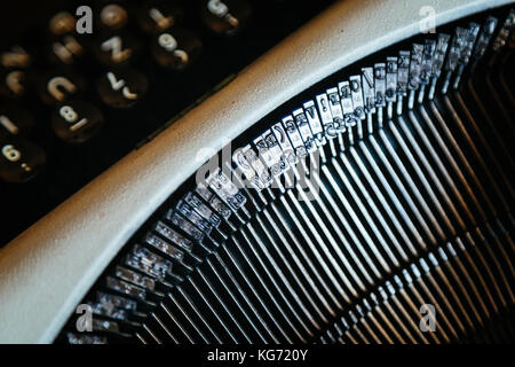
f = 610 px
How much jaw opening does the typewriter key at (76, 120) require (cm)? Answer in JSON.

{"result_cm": 1.4}

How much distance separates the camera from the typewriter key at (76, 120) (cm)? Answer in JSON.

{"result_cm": 15.8}

